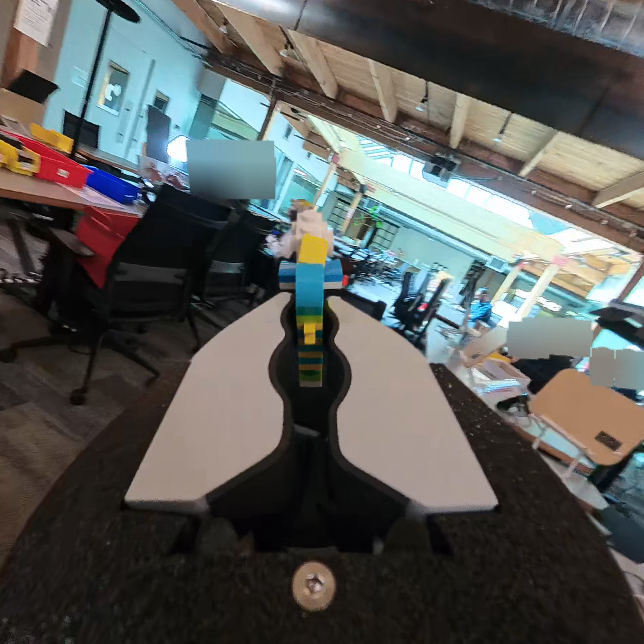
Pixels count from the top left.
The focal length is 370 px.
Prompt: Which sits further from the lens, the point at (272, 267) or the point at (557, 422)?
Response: point at (272, 267)

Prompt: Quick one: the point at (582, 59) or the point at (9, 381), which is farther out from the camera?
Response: point at (582, 59)

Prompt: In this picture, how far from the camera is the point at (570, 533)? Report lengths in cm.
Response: 6

